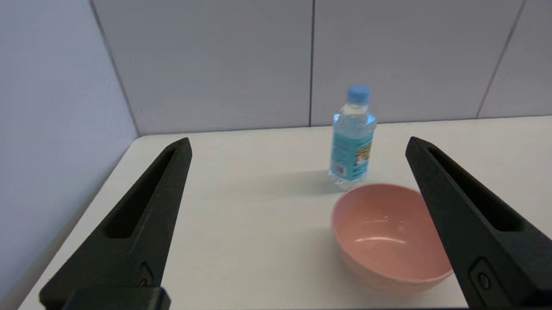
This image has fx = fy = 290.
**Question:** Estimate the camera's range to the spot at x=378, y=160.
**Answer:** It's about 56.6 cm away.

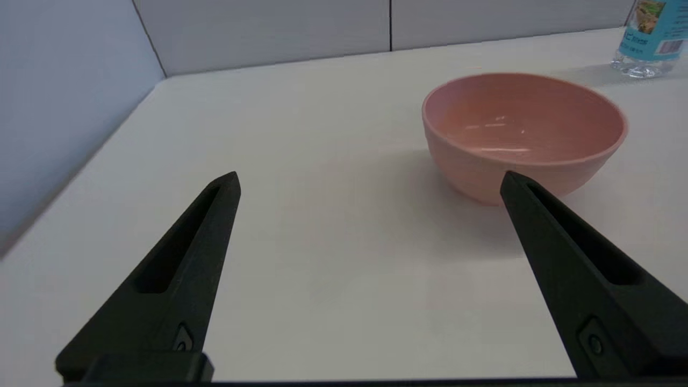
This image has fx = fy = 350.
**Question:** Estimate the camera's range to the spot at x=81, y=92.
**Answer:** It's about 44.6 cm away.

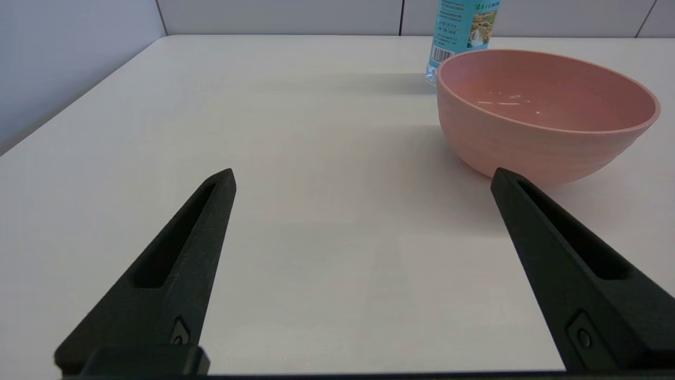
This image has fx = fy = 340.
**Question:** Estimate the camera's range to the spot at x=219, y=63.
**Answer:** It's about 48.4 cm away.

